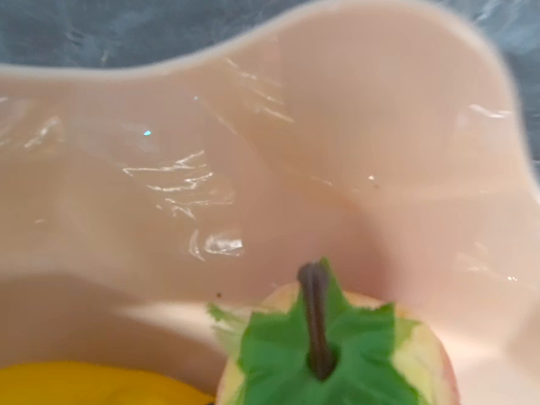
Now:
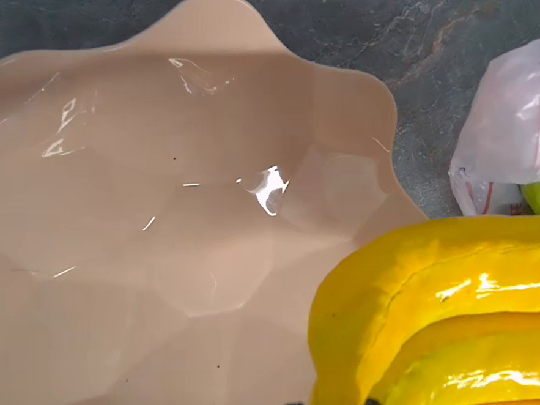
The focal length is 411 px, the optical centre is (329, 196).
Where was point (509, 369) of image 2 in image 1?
out of view
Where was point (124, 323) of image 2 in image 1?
out of view
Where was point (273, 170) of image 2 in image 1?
hidden
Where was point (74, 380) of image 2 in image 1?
out of view
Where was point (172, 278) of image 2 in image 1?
out of view
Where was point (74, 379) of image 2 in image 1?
out of view
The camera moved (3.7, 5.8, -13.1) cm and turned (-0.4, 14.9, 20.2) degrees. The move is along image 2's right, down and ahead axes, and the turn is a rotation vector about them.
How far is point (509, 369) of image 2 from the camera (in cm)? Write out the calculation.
Match in image 1: out of view, so can't triangulate
Estimated depth ≈ 14.3 cm
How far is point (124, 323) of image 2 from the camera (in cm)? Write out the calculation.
Match in image 1: out of view, so can't triangulate
Estimated depth ≈ 23.4 cm
